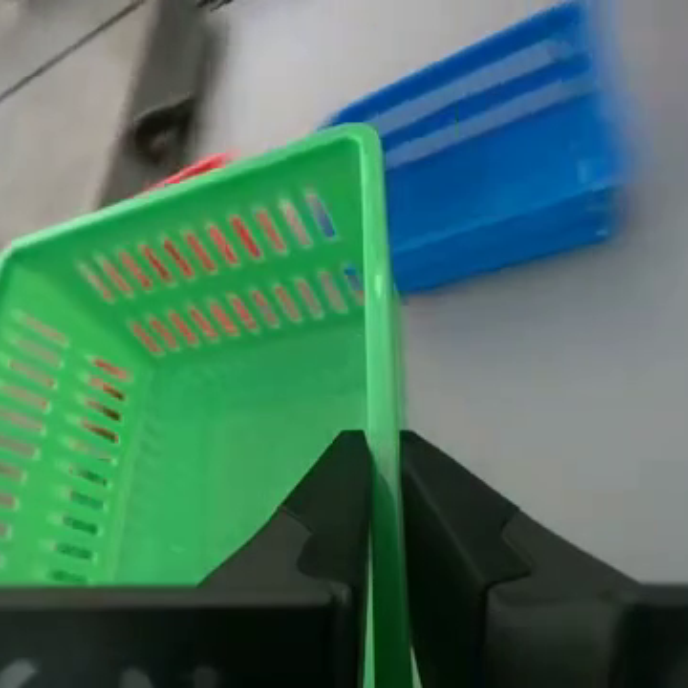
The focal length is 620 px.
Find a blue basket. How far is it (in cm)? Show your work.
Location: (494, 121)
Endpoints: (453, 55), (536, 256)
Size in pixels = sqrt((536 - 453)**2 + (256 - 55)**2) = 217 px
Real size ~ 11.2 cm
Depth = focal length * real size / size in pixels = 620 * 11.2 / 217 = 32.0 cm
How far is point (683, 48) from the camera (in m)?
0.310
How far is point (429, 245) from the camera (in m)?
0.301
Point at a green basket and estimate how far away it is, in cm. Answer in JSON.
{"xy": [178, 350], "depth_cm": 20.4}
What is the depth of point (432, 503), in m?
0.076
